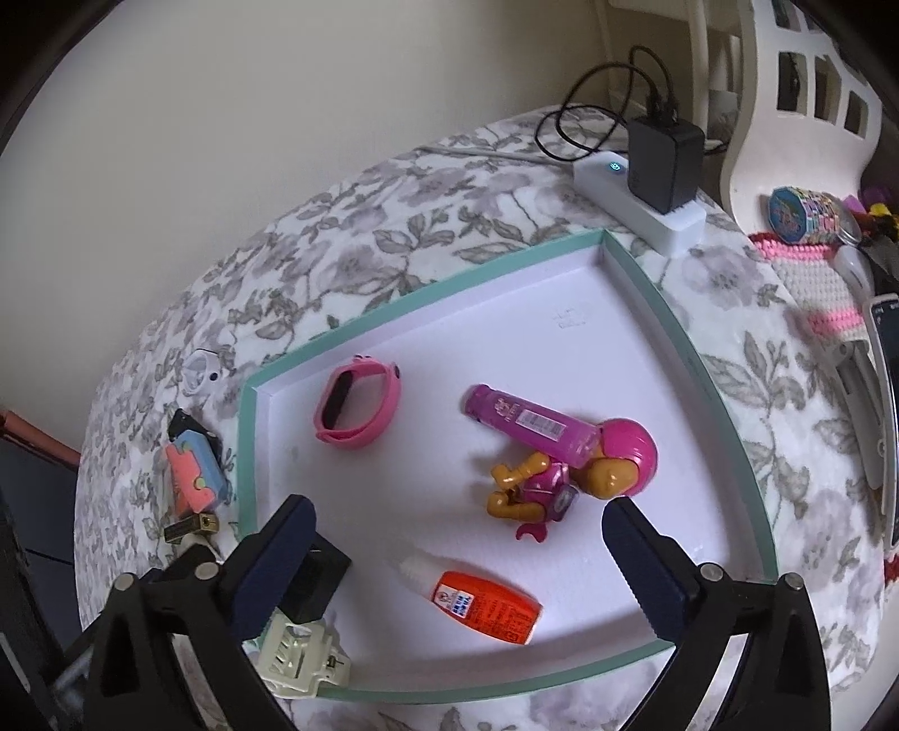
The orange glue bottle located at (494, 610) is offset from the black adapter located at (663, 153), in the camera's directions, by 0.11 m to the left, 0.25 m down and 0.01 m back.
In image terms, the vertical direction the orange glue bottle must move to reach the purple tube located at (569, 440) is up.
